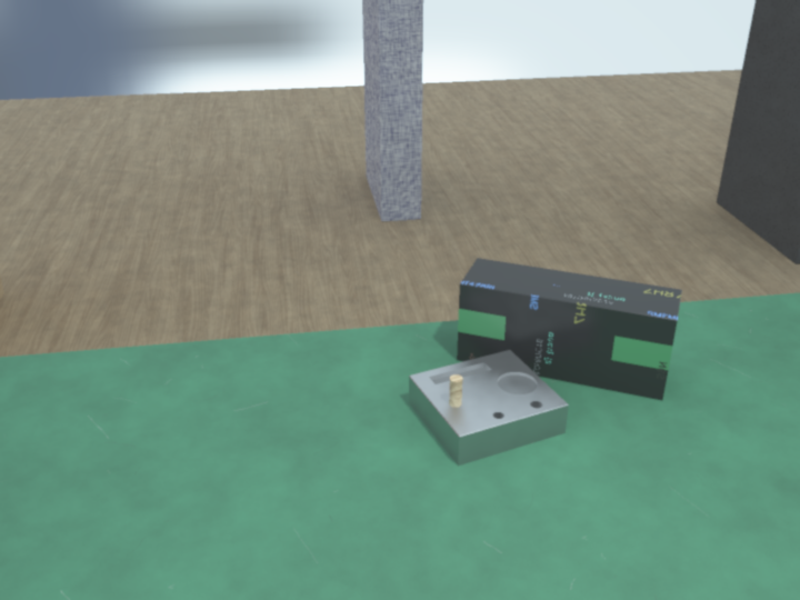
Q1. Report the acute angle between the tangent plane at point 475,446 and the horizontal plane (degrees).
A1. 90°.

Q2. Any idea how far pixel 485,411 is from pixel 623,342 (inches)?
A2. 6 in.

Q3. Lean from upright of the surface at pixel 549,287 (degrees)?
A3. 90°.

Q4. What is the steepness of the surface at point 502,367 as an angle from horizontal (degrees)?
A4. 1°.

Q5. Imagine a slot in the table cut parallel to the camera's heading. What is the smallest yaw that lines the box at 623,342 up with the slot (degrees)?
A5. 70°.

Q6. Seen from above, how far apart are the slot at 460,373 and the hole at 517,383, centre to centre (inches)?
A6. 2 in.

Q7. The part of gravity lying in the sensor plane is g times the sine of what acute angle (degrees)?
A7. 61°.

